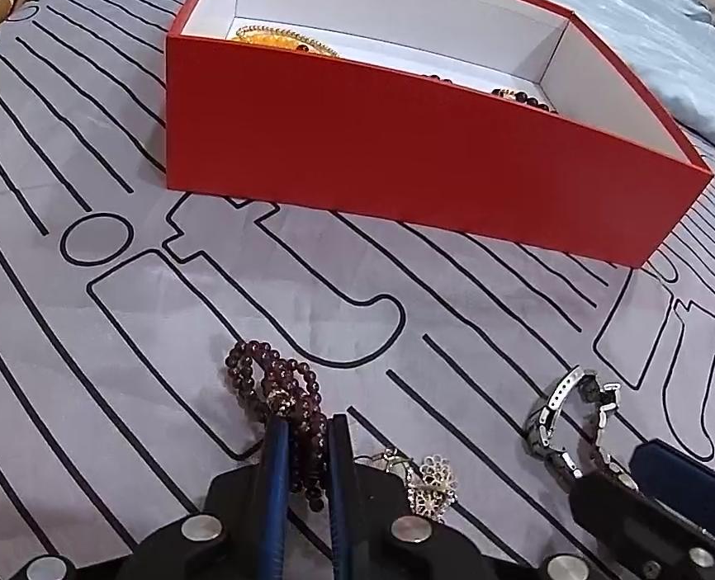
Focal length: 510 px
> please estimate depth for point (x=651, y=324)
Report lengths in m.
0.208 meters
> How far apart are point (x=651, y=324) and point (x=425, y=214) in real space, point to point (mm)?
119 millimeters
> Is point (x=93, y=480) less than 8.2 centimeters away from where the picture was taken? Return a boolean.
false
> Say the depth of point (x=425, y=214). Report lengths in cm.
19.9 centimeters
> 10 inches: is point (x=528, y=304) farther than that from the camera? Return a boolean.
false
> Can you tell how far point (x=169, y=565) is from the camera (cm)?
6.6 centimeters
